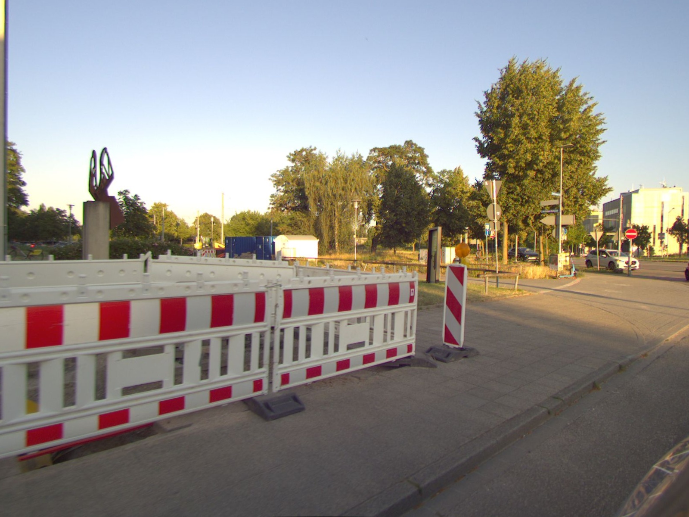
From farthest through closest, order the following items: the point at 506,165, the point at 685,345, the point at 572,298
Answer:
the point at 506,165
the point at 572,298
the point at 685,345

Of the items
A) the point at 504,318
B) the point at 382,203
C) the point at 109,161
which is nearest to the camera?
the point at 504,318

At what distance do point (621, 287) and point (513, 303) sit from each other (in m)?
8.39

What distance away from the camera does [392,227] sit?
42.6m

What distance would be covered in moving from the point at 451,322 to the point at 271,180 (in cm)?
4779

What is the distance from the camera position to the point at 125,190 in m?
37.6

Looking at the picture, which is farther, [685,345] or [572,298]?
[572,298]

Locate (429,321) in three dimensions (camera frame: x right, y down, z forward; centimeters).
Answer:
(155, 111, 798)

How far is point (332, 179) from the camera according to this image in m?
43.5

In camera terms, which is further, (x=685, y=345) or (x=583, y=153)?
(x=583, y=153)

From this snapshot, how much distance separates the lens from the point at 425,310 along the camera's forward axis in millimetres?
9415

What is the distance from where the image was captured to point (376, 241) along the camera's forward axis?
1736 inches

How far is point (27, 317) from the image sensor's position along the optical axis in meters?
2.45

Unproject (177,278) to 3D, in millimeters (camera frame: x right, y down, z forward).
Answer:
(-2359, 279, 5923)

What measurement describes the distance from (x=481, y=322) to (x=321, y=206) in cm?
4142

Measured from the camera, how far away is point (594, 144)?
24.1m

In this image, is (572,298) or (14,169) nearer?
(572,298)

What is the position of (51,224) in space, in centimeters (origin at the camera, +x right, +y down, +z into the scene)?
(-4467, -501, 6280)

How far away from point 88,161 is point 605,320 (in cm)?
1703

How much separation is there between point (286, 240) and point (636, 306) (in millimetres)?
30365

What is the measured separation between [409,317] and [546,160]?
67.6ft

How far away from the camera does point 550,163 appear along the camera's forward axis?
84.3ft

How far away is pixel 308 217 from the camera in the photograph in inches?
1883
